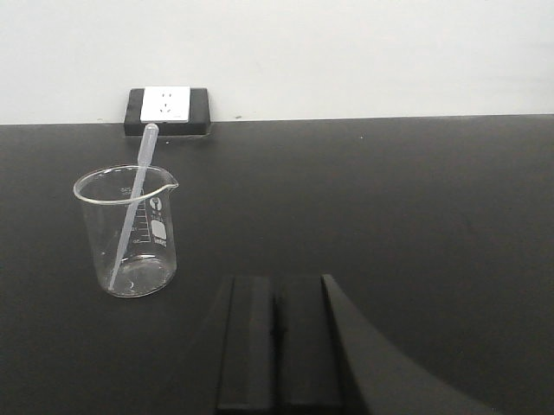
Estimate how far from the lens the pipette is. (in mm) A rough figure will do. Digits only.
334
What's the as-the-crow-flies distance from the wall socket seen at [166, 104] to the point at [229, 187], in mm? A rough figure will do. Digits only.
315
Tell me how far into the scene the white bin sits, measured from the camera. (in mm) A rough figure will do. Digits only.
Not in view.
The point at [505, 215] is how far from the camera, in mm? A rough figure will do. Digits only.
501
